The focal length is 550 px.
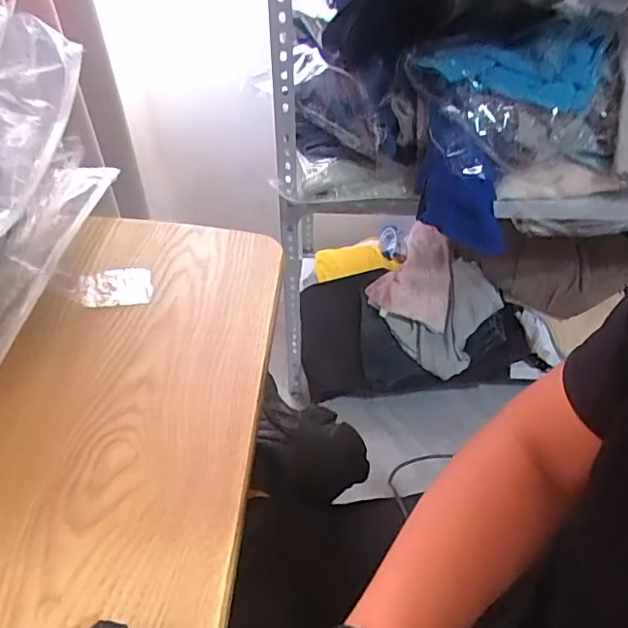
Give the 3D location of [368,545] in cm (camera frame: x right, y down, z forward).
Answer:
(6.1, 26.0, 62.0)

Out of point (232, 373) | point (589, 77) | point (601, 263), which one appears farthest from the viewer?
point (601, 263)

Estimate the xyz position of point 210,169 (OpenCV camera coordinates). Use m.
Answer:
(-0.232, -0.324, 1.243)

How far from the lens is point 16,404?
0.433 metres

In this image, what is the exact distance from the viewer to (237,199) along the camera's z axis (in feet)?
4.454

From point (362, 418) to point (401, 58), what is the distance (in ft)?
2.639

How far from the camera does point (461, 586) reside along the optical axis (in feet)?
1.089

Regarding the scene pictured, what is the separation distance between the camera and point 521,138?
808 millimetres

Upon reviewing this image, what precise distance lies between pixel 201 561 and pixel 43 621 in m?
0.098

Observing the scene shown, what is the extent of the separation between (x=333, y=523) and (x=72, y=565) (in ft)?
1.010

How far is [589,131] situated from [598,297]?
1.435 feet

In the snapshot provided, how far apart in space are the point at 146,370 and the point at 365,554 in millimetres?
331

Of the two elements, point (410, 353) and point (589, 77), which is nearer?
point (589, 77)

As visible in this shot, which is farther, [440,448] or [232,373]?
[440,448]

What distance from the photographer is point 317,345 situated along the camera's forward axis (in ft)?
4.051

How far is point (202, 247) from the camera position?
1.992 ft

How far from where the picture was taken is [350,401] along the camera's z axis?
1342mm

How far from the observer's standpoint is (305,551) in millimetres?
609

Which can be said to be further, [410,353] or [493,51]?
[410,353]

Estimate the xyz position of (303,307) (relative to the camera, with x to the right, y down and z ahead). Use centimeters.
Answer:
(-2.3, -1.5, 122.4)

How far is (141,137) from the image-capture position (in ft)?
3.829

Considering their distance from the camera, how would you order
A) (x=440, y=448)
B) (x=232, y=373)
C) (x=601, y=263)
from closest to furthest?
1. (x=232, y=373)
2. (x=601, y=263)
3. (x=440, y=448)

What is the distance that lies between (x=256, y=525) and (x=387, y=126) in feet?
1.973
